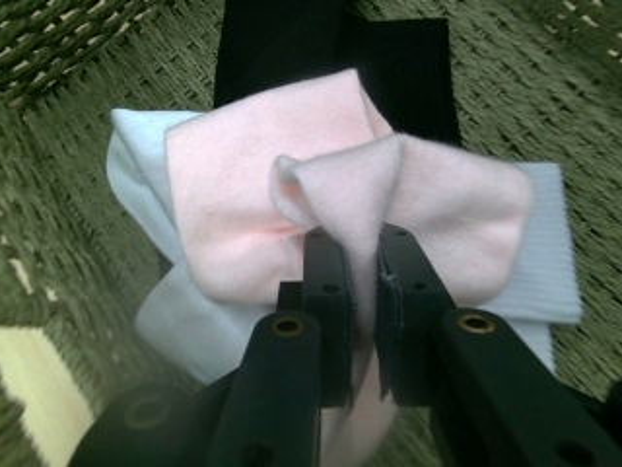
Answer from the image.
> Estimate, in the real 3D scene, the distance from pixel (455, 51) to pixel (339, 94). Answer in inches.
About 3.4 in
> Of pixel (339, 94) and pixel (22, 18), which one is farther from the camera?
Pixel (22, 18)
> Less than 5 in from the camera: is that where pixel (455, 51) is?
No
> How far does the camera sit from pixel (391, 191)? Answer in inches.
About 4.7 in
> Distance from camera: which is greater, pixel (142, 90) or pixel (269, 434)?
Pixel (142, 90)
